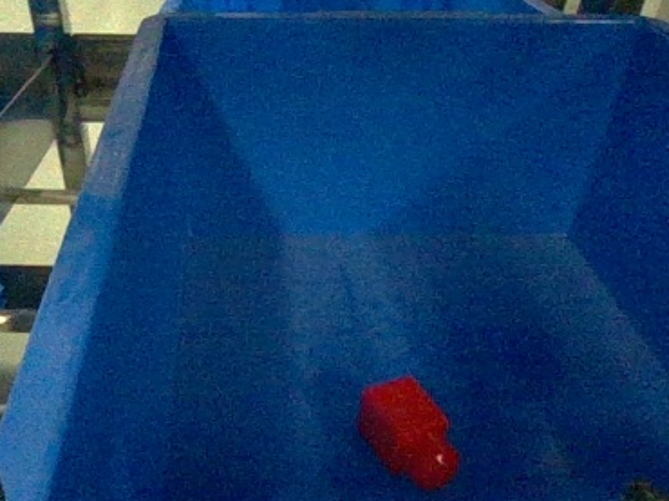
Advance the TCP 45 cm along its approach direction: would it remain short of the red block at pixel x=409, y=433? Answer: No.
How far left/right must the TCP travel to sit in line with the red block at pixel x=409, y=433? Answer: Right: 7.2 cm.
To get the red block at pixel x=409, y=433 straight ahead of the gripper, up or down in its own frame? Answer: Down.
